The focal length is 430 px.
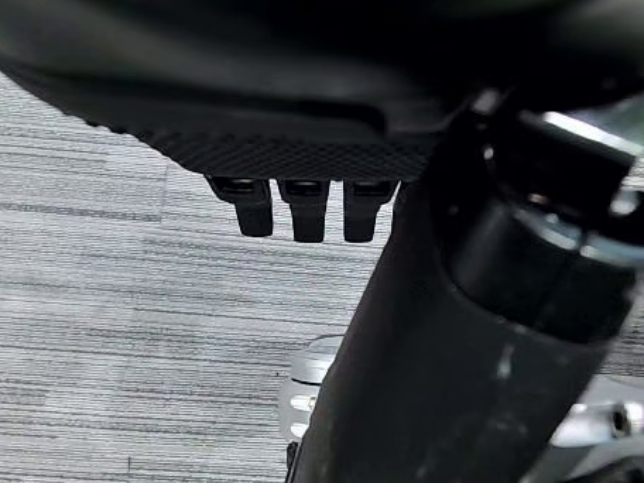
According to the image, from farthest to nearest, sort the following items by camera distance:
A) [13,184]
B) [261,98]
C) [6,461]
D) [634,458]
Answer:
[13,184] → [6,461] → [634,458] → [261,98]

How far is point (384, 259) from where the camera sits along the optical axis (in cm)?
7.6

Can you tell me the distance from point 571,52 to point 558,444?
8.1 cm

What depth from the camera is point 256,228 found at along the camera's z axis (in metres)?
0.146

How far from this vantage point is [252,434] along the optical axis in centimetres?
57.7

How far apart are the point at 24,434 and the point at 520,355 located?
0.717 meters

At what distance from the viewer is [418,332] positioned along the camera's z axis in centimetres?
6.6

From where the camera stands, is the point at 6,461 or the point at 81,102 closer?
the point at 81,102

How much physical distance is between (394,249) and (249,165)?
0.102 ft

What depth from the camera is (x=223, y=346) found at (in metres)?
0.609

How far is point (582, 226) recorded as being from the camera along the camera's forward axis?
0.086 metres

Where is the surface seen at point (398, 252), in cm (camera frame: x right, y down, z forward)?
(1.3, 0.2, 7.1)

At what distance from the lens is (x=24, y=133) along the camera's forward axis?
2.264 ft

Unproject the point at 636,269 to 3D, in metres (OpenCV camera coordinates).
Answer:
(0.064, 0.006, 0.085)

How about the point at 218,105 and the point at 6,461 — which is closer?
the point at 218,105

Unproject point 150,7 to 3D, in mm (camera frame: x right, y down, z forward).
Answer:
(-29, -39, 79)

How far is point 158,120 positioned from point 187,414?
59.8cm

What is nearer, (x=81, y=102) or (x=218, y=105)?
(x=218, y=105)

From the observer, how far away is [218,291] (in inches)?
24.88

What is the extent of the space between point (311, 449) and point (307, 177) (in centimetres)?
5.8

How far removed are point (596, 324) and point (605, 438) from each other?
51mm

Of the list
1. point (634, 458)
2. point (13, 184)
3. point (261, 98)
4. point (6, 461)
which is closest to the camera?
point (261, 98)

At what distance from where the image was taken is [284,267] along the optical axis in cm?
64.8
